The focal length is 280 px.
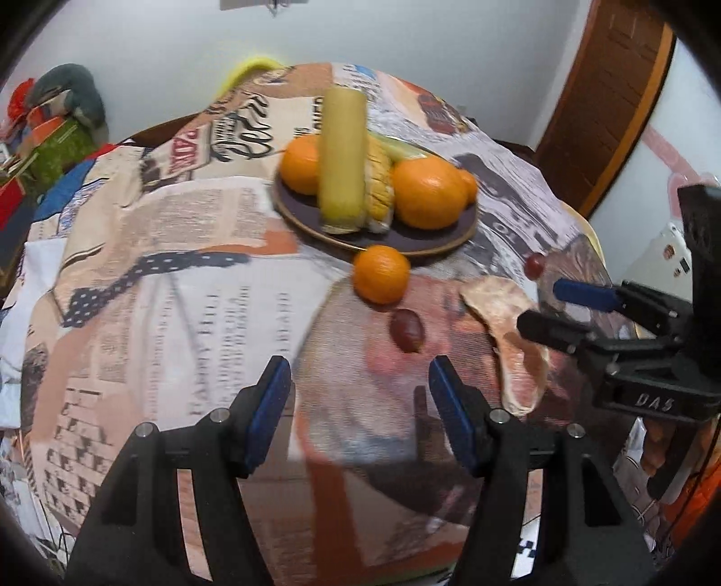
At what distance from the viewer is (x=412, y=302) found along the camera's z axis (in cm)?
18.4

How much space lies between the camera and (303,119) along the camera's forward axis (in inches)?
15.86

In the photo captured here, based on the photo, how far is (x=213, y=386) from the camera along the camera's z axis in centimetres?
12.7

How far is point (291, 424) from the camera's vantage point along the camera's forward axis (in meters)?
0.12

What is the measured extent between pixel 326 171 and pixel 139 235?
0.18 meters

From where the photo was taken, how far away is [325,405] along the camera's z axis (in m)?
0.13

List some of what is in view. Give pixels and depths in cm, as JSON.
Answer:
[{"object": "plate", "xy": [460, 227], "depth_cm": 22.8}]

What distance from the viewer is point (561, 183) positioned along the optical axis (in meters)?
1.66

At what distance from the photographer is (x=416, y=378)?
5.87 inches

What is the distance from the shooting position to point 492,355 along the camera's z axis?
16.2 centimetres

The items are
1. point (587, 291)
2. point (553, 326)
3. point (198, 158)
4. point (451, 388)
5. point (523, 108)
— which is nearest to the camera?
point (451, 388)

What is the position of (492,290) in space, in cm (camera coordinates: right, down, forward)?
(9.1, 0.0, 17.8)

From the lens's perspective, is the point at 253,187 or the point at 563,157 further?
the point at 563,157

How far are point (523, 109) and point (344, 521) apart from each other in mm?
2444

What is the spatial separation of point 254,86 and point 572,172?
7.150 ft

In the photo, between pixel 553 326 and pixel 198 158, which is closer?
pixel 553 326

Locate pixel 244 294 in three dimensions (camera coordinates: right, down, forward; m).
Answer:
(-0.075, 0.002, 0.167)

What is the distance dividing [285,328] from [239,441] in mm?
95
